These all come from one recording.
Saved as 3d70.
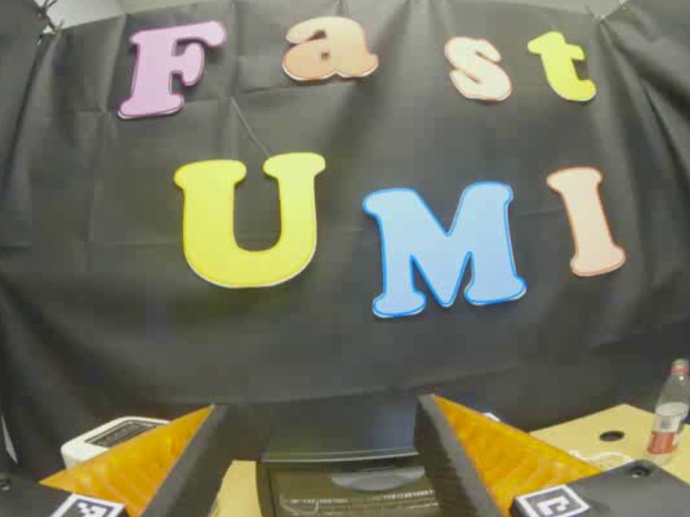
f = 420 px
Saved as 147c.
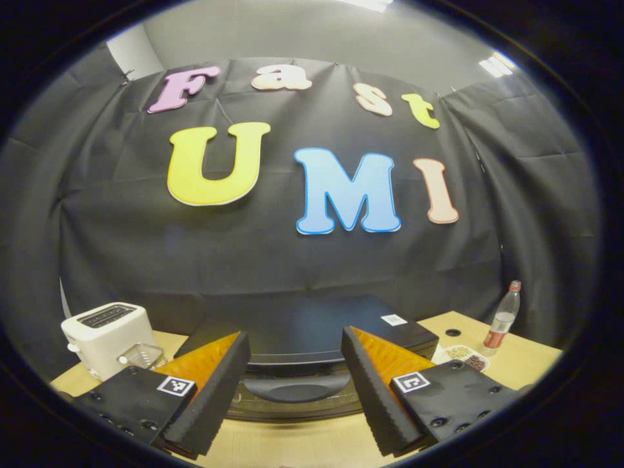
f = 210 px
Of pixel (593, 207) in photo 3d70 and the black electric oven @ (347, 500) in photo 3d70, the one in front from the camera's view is the black electric oven @ (347, 500) in photo 3d70.
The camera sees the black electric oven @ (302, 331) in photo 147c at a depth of 28 centimetres.
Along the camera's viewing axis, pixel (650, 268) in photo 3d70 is 93 centimetres out.
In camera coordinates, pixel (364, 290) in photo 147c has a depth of 64 centimetres.
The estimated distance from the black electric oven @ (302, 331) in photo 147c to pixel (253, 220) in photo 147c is 39 centimetres.
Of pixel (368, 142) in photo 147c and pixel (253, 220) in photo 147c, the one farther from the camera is pixel (368, 142) in photo 147c.
